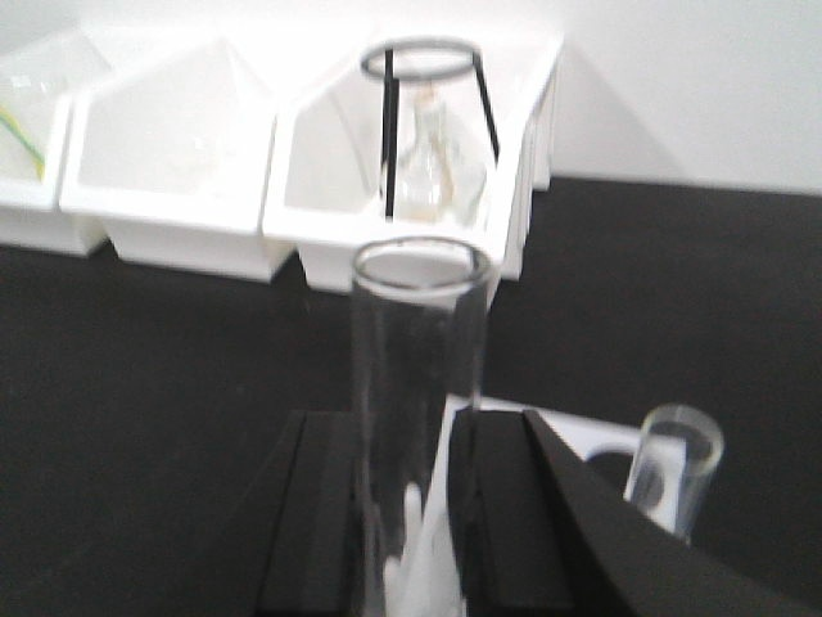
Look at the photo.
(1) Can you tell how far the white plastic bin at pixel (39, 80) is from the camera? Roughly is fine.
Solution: roughly 58 cm
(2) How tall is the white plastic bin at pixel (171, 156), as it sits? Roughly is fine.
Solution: roughly 11 cm
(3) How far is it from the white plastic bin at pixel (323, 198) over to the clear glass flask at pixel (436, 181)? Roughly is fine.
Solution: roughly 8 cm
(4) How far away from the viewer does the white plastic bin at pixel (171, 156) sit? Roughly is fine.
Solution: roughly 53 cm
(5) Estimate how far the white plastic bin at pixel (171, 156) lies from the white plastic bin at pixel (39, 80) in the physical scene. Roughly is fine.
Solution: roughly 17 cm
